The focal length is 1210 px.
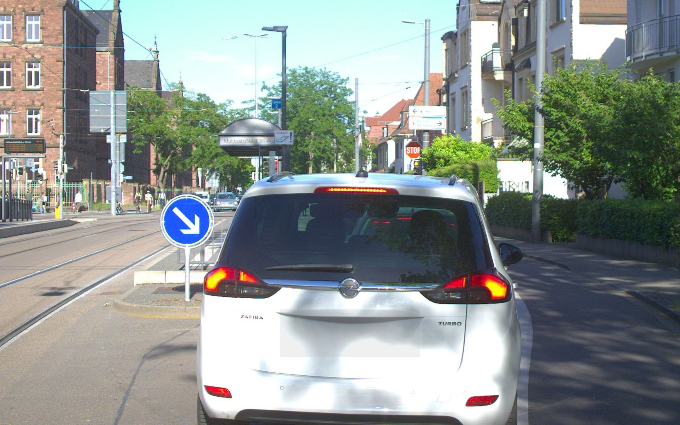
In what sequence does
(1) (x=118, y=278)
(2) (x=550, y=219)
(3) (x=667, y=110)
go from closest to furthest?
1. (1) (x=118, y=278)
2. (3) (x=667, y=110)
3. (2) (x=550, y=219)

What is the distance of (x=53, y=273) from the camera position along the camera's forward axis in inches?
878

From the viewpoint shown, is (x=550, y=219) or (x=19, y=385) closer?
(x=19, y=385)

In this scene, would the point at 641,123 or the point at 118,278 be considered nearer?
the point at 118,278

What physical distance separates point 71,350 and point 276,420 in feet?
18.8

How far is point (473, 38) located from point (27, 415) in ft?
209

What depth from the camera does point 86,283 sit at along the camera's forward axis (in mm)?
19740

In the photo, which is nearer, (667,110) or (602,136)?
(667,110)

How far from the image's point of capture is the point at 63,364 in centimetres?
1073

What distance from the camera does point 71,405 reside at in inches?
341

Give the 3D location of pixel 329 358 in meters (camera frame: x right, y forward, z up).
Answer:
(-0.04, 6.23, -0.77)

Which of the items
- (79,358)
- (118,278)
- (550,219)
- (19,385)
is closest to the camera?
(19,385)

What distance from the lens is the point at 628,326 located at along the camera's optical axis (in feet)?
47.6

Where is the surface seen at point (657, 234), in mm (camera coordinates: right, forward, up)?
(6632, 25203, -541)

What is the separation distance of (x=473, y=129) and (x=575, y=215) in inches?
1441

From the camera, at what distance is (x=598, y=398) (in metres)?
9.42

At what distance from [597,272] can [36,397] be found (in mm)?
16400

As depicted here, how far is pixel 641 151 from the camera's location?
28.1 metres

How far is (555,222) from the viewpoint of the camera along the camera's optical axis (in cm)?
3435

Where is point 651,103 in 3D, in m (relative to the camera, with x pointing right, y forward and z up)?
(7.29, 28.22, 2.43)

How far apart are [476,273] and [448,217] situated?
1.11ft

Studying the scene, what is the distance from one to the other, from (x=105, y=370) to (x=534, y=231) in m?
28.1

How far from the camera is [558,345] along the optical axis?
486 inches
